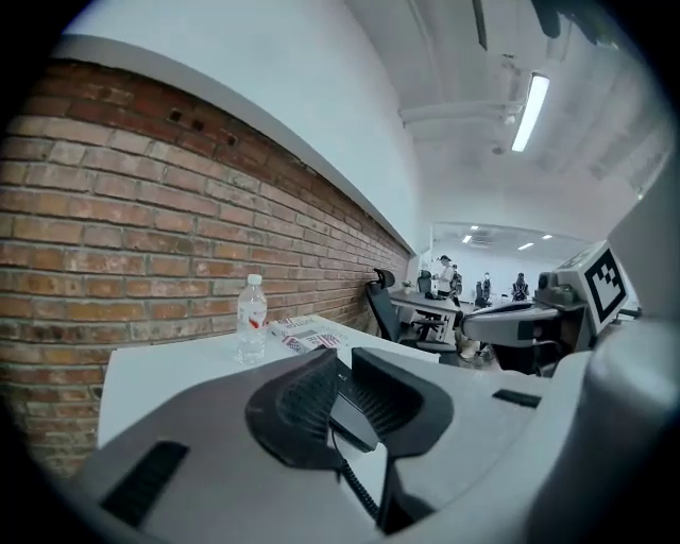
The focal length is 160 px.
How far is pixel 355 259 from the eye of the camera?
114.0cm

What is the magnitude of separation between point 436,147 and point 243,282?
124.01 inches

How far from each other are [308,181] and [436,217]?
2870mm

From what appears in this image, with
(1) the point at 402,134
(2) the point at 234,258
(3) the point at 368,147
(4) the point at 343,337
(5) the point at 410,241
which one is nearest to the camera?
(2) the point at 234,258

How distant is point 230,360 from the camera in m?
0.338

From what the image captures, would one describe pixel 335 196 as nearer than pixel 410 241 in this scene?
Yes

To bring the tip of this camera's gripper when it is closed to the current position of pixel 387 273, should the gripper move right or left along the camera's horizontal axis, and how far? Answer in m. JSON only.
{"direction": "right", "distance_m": 0.345}

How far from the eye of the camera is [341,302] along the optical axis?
105.4 cm

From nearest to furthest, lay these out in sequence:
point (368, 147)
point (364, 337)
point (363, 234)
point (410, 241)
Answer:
point (364, 337) → point (368, 147) → point (363, 234) → point (410, 241)

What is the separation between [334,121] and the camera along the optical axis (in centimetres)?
54.4

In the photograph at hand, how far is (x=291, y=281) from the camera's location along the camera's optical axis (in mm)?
681

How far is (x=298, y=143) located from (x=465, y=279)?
214.33 inches

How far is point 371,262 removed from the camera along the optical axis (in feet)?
4.580

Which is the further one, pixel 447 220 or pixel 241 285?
pixel 447 220

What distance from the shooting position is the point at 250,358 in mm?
339

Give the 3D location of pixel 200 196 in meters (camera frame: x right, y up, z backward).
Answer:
(-0.401, 0.212, -0.343)

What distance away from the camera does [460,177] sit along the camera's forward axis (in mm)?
2394

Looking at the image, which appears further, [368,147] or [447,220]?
[447,220]

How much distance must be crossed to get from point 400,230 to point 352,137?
1.078m

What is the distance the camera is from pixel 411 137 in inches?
72.15

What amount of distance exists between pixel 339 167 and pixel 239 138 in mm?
404

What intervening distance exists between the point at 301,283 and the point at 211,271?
0.386 meters

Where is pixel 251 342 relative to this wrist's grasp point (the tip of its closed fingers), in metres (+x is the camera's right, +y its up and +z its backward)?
(-0.224, -0.118, -0.225)

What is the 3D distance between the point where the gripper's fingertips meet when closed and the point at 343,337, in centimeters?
46.0

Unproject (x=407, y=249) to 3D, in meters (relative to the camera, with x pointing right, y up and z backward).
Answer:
(1.016, 0.338, -2.383)

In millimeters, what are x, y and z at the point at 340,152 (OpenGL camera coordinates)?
(-7, 523, -615)

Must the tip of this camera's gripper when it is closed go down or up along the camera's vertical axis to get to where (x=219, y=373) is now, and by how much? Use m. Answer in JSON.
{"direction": "down", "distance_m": 0.186}
